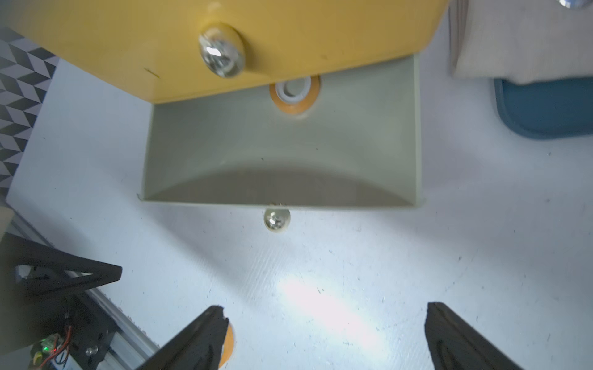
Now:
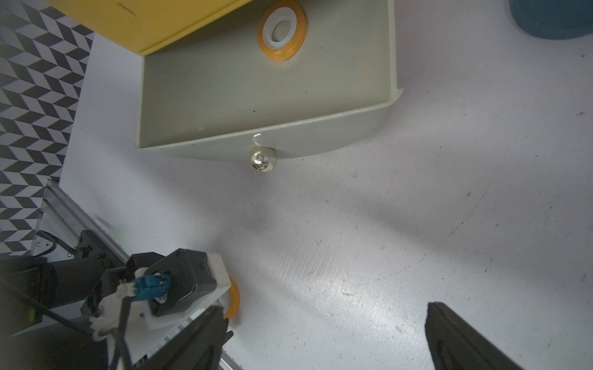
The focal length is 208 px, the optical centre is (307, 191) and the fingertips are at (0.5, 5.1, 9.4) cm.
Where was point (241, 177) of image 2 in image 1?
[240, 218]
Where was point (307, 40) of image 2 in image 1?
[319, 100]
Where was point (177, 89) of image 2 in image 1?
[185, 136]
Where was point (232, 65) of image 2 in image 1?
[241, 110]
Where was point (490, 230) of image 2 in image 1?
[477, 291]
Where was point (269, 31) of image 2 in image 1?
[282, 84]
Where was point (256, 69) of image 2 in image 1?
[265, 117]
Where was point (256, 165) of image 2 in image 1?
[270, 224]
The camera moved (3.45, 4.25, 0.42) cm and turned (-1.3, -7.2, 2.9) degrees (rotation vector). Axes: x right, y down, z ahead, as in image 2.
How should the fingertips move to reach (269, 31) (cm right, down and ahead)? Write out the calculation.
Same point in image 1: (282, 84)
Lens distortion: small
Corrected for the turn = (282, 84) rotated by (1.3, 7.2, -2.9) degrees = (303, 80)
Shift in y = 80 - 31 = 49 px
Pixels from centre = 80 - 191 = -111 px
Depth = (focal length * move down - pixels from centre * move ahead) / shift = (208 * 4.25 - (-111) * 0.42) / 49 = (884 - (-46.62)) / 49 = 930.62 / 49 = 19.0 cm
Right of the camera ≈ -3.5 cm
Down from the camera ≈ -13.8 cm
From the fingertips = (right, down, depth) - fingertips = (-3.5, -13.8, 19.0) - (0.5, 5.1, 9.4) = (-4.0, -18.9, 9.6) cm
Would closing now pinch that exact spot? no
